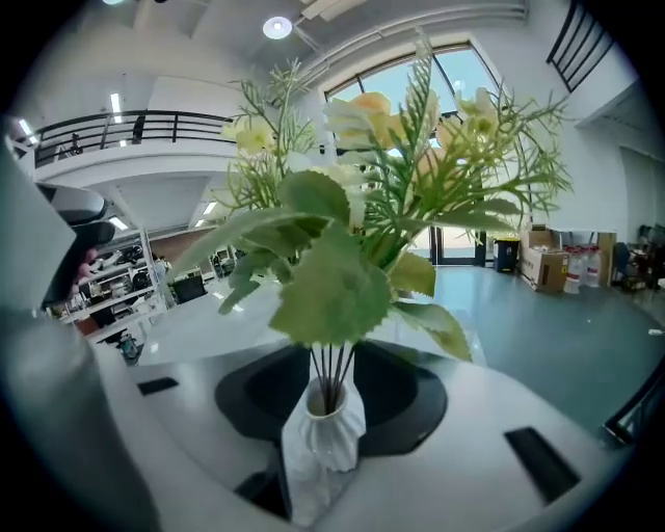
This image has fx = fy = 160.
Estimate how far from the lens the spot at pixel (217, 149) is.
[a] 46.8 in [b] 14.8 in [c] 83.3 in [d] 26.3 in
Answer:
[c] 83.3 in
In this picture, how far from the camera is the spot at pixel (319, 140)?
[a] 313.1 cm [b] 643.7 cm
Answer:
[a] 313.1 cm
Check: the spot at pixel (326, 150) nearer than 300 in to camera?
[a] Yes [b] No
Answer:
[a] Yes
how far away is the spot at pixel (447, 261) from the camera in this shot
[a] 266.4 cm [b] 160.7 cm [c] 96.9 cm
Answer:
[a] 266.4 cm
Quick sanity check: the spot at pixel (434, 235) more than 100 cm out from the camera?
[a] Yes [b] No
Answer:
[a] Yes
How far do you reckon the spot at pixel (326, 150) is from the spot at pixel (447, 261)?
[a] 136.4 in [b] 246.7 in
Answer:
[a] 136.4 in
